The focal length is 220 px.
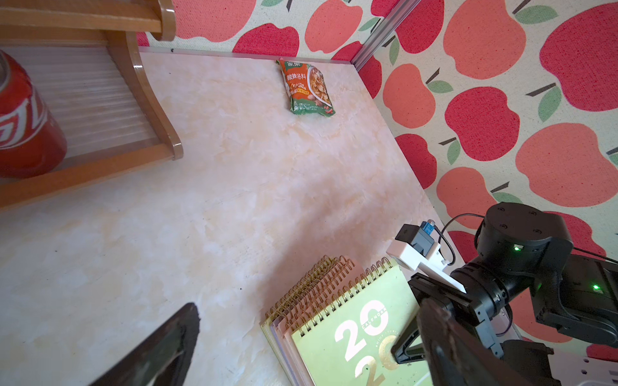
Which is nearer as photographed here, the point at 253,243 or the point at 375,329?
the point at 375,329

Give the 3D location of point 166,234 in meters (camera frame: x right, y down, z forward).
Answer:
(-0.165, 0.051, 0.257)

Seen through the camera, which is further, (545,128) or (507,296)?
(545,128)

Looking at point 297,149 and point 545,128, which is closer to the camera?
point 297,149

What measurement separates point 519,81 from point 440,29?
22.8 centimetres

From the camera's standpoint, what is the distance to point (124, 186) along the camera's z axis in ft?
0.826

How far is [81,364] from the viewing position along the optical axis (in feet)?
0.616

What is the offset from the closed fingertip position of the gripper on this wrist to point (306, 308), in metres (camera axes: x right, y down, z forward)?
(0.001, 0.086, 0.169)

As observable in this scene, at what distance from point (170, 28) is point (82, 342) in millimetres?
268

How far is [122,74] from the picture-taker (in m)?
0.291

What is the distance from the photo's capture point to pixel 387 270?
24.2cm

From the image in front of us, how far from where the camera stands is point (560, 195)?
507 millimetres

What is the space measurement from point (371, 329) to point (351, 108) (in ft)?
1.652

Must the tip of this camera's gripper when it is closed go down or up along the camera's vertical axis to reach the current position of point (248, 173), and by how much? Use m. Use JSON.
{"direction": "up", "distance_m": 0.074}

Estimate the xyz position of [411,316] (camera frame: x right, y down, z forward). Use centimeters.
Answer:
(12.3, 13.8, 24.9)

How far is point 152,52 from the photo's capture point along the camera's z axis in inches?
13.83

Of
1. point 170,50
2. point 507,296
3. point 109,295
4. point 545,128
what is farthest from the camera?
point 545,128

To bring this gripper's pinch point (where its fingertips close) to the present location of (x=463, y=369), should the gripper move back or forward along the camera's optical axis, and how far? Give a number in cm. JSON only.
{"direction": "back", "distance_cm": 2.7}

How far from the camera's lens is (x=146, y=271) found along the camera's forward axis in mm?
235

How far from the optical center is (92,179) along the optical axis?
21.8 centimetres

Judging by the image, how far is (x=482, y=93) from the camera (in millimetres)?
551

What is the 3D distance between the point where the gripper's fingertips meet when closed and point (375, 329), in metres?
0.188

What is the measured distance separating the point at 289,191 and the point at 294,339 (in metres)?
0.212

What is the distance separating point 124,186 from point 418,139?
739mm

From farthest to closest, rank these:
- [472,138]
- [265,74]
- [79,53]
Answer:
[472,138]
[265,74]
[79,53]

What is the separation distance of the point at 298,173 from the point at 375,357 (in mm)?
277

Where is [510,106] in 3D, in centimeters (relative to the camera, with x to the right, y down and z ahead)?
(49.8, -18.8, 52.3)
